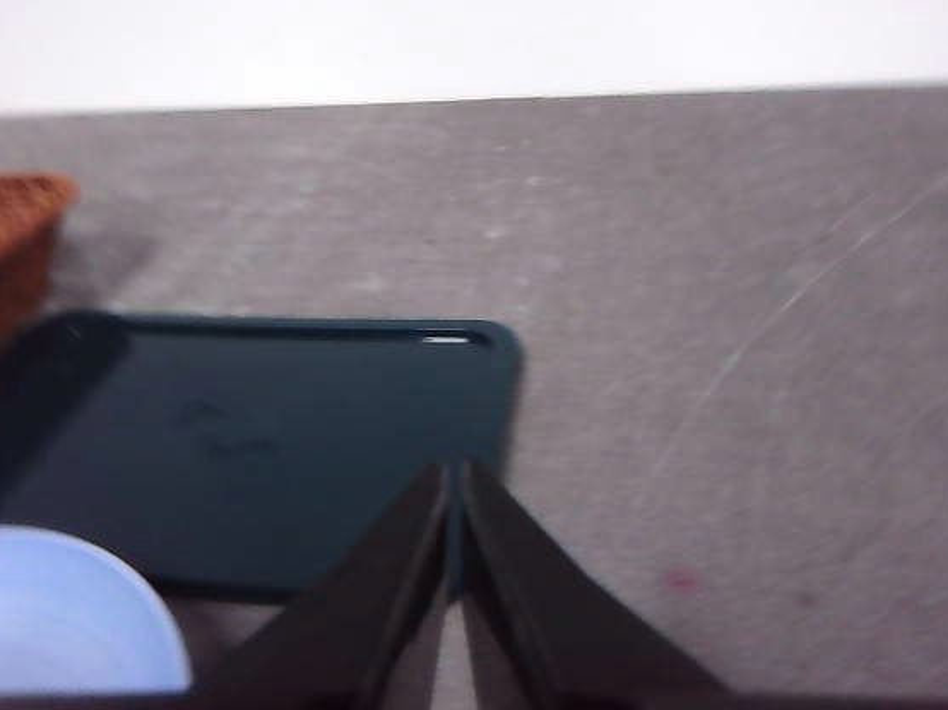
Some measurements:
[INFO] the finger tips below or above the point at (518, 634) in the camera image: above
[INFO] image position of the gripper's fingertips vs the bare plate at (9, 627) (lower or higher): higher
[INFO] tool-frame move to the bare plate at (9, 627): 15.0 centimetres left, then 12.7 centimetres down, then 10.0 centimetres forward
